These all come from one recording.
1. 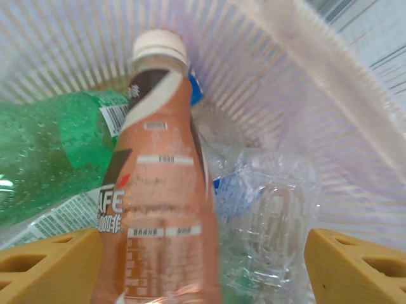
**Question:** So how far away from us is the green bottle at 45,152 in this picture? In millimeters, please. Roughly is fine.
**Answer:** Approximately 116 mm

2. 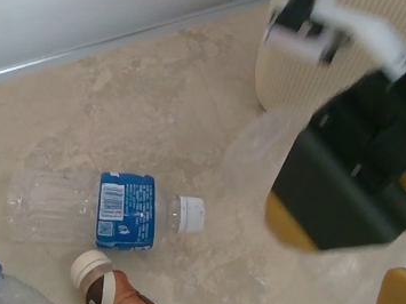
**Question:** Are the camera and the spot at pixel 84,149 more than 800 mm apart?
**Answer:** No

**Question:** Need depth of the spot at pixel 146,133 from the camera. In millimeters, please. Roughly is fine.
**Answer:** Approximately 500 mm

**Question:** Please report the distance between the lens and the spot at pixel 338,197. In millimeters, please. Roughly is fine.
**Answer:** Approximately 205 mm

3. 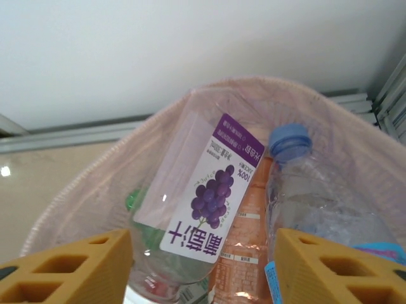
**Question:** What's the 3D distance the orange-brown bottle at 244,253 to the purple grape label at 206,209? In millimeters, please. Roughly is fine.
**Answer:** Approximately 44 mm

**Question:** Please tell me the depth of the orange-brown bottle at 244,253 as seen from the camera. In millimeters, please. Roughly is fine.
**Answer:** Approximately 174 mm

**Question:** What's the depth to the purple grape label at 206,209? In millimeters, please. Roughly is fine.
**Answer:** Approximately 165 mm

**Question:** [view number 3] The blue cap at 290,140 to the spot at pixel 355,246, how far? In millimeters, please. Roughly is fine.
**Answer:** Approximately 85 mm

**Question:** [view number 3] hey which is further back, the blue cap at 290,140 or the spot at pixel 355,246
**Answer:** The blue cap at 290,140

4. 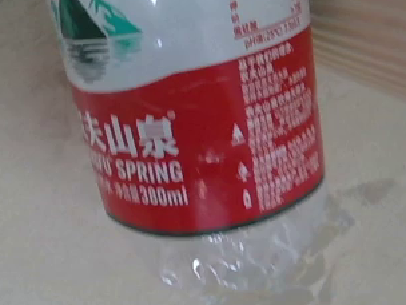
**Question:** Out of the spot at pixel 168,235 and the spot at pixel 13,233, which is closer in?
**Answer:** The spot at pixel 168,235

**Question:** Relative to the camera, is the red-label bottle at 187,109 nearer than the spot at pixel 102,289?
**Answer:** Yes

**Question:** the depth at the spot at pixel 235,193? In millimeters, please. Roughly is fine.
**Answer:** Approximately 115 mm

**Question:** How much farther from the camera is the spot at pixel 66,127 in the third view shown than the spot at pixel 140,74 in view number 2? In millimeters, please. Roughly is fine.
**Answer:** 137 mm

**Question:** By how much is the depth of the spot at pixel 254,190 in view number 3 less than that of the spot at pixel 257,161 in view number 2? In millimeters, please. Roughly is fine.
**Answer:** 302 mm

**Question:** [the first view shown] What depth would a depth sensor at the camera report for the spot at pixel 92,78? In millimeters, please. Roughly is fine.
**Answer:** Approximately 166 mm

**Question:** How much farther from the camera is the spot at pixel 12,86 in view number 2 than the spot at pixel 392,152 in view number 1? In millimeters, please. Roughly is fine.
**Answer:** 399 mm

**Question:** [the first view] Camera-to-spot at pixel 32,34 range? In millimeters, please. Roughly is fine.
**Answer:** Approximately 111 mm

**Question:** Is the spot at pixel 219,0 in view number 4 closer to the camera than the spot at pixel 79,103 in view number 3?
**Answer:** Yes

